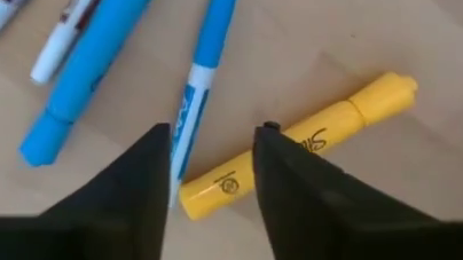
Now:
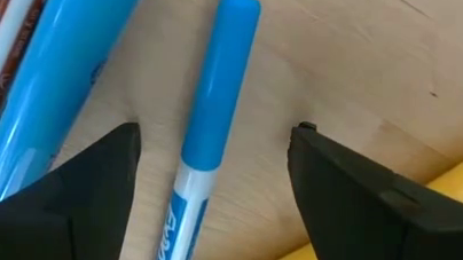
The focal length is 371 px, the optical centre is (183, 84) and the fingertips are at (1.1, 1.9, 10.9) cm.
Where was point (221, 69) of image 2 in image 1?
[220, 2]
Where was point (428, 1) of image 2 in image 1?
out of view
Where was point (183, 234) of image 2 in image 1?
[189, 112]
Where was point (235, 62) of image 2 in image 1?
out of view
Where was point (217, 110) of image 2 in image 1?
[216, 27]
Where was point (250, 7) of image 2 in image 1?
out of view
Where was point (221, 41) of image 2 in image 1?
out of view
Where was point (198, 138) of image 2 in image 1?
[205, 46]
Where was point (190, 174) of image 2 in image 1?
[198, 70]
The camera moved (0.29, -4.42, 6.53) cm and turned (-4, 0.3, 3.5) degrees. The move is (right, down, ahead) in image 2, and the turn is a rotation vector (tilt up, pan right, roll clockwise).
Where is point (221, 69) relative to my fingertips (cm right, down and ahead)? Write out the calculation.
Match in image 1: (220, 2)
Lens distortion: small
With the camera's turn undone = (220, 2) rotated by (4, -0.3, -3.5) degrees = (213, -28)
Parallax in y = -28 − 69 = -97 px
Pixels from centre = -28 − 84 = -112 px
Depth = (focal length × move down − pixels from centre × move ahead) ÷ parallax = (371 × (-4.42) − (-112) × 6.53) ÷ (-97) = (-1639.82 − (-731.36)) ÷ (-97) = -908.46 ÷ (-97) = 9.4 cm
Right of the camera = (x − centre x) × depth ÷ focal length = (221 − 183) × 9.4 ÷ 371 = 1.0 cm
Down from the camera = (y − centre y) × depth ÷ focal length = (69 − 84) × 9.4 ÷ 371 = -0.4 cm
Offset = (right, down, depth) − fingertips = (1.0, -0.4, 9.4) − (1.1, 1.9, 10.9) = (-0.1, -2.3, -1.5) cm
Would closing now pinch that exact spot? no
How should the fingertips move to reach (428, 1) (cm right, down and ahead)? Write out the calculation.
Match in image 1: out of view, so can't triangulate
Estimated depth ≈ 10.1 cm
Right of the camera = (x − centre x) × depth ÷ focal length = (428 − 183) × 10.1 ÷ 371 = 6.7 cm
Down from the camera = (y − centre y) × depth ÷ focal length = (1 − 84) × 10.1 ÷ 371 = -2.3 cm
Offset = (right, down, depth) − fingertips = (6.7, -2.3, 10.1) − (1.1, 1.9, 10.9) = (5.6, -4.2, -0.8) cm
Would closing now pinch that exact spot? no
